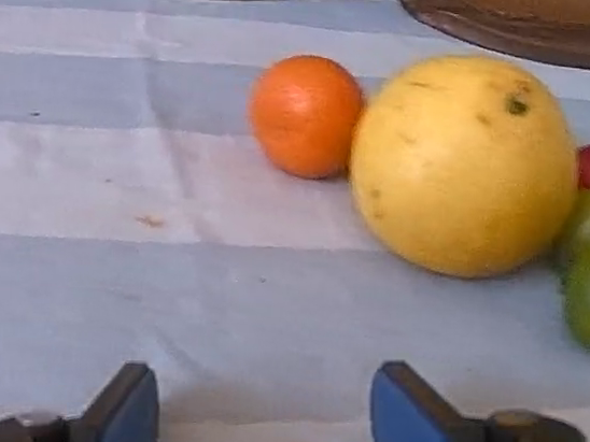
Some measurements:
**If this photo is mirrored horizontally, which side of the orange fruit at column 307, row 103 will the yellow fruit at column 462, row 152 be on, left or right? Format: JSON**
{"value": "left"}

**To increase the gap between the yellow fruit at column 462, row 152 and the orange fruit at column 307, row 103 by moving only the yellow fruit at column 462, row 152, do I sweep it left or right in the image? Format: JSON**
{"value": "right"}

